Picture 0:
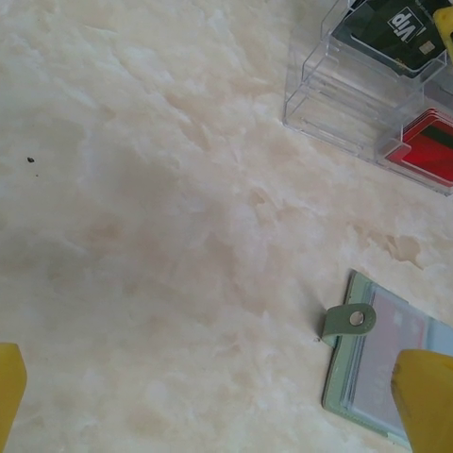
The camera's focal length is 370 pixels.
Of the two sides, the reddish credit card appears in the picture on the right.
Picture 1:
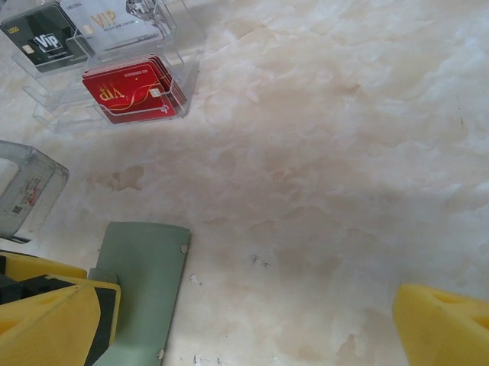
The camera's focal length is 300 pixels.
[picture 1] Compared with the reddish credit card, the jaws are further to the right in the image.
